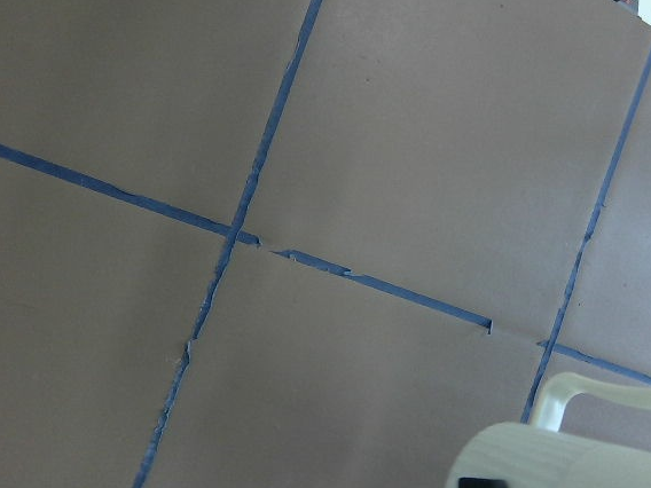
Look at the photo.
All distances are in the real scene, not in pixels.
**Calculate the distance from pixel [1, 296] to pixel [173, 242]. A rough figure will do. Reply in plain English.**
Straight-line distance, pixel [1, 296] to pixel [173, 242]: 14 centimetres.

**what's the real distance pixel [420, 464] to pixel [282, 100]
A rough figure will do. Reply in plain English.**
The distance of pixel [420, 464] from pixel [282, 100] is about 41 centimetres.

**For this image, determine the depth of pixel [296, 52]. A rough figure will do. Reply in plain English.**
From the lens, pixel [296, 52] is about 49 centimetres away.

